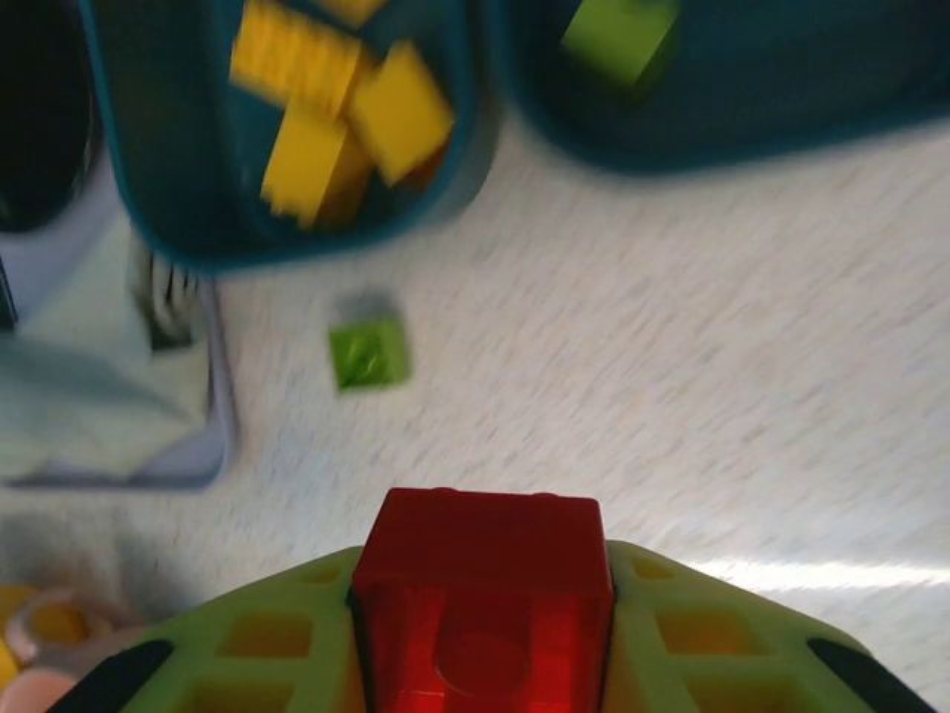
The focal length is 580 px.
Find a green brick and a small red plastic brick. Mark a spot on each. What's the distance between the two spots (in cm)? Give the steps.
Green brick: pixel (371, 352), depth ≈ 26.5 cm
Small red plastic brick: pixel (483, 590), depth ≈ 6.4 cm
Gap across the image ≈ 5.7 cm
Depth gap = 26.5 − 6.4 = 20.1 cm
Total distance = √(gap across the image² + depth gap²) = √(5.7² + 20.1²) = 20.9 cm
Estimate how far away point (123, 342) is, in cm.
32.5
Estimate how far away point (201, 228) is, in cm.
26.8
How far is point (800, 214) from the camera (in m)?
0.22
